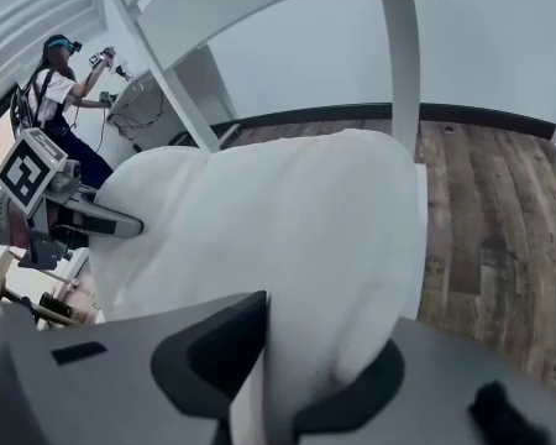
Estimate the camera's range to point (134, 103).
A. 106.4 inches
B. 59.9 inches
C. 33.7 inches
B.
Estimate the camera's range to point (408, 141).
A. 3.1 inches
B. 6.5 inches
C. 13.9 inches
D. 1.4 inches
B.
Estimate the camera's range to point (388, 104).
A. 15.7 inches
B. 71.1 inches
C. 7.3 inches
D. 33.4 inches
D.
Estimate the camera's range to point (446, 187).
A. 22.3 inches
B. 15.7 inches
A.
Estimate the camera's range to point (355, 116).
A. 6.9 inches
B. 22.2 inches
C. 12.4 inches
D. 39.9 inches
D.
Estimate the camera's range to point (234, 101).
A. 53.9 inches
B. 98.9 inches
A.
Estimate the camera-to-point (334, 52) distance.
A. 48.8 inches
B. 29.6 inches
B.
